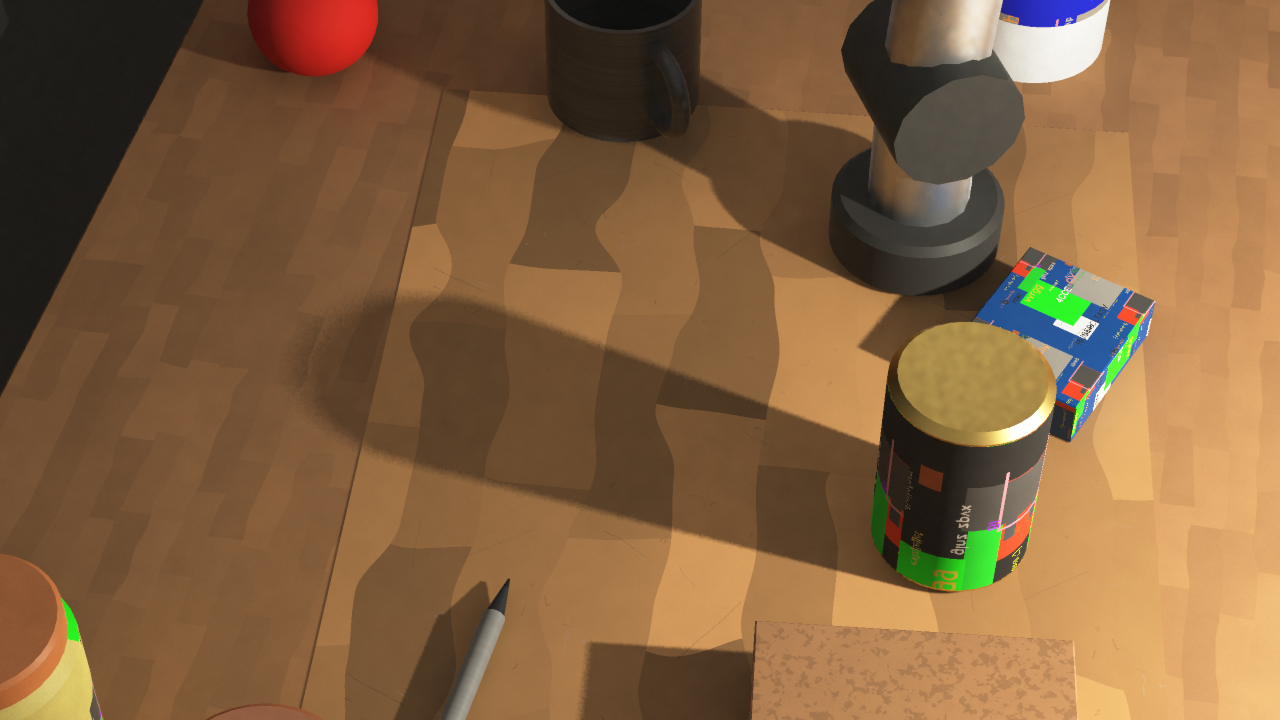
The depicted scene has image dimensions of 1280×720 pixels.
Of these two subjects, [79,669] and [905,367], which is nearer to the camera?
[79,669]

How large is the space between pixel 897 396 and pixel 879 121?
0.603ft

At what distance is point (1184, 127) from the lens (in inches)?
52.39

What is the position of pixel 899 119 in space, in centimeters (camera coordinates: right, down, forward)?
(12.4, -11.5, 115.0)

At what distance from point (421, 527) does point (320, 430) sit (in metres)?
0.08

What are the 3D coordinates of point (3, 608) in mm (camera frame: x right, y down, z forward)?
(-254, 99, 958)

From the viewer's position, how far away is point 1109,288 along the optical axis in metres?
1.21

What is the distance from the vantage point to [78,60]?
157.3 cm

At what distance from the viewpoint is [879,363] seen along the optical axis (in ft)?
3.96

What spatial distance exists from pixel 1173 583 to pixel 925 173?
0.762 feet

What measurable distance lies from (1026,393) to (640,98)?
342 mm

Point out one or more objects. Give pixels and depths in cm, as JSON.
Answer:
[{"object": "can", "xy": [961, 454], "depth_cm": 103.4}, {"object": "mug", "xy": [623, 66], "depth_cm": 128.0}]

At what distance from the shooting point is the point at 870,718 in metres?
1.02

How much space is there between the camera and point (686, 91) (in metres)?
1.26

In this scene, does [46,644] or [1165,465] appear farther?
[1165,465]

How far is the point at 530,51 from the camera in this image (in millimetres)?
1374

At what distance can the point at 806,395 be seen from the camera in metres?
1.19
